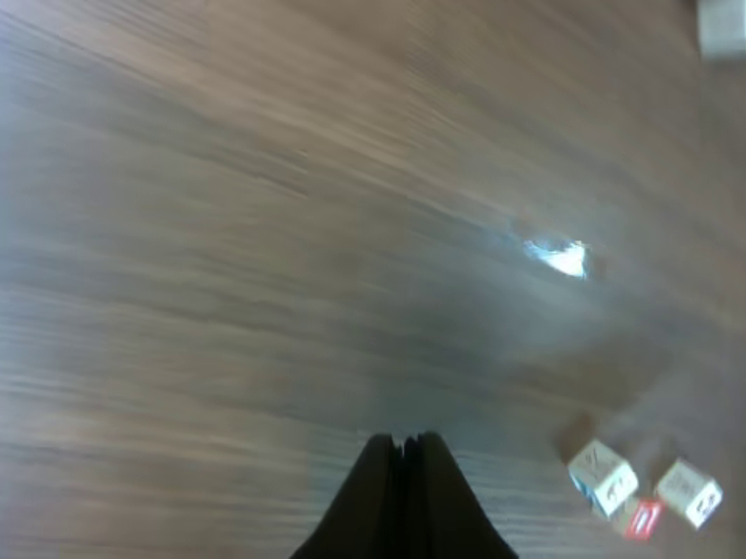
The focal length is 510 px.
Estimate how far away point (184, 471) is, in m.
0.23
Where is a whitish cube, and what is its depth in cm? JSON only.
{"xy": [740, 24], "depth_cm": 26.1}
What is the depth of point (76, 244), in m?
0.19
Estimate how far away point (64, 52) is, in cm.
17.1
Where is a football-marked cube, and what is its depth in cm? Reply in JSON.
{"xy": [689, 489], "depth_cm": 38.4}
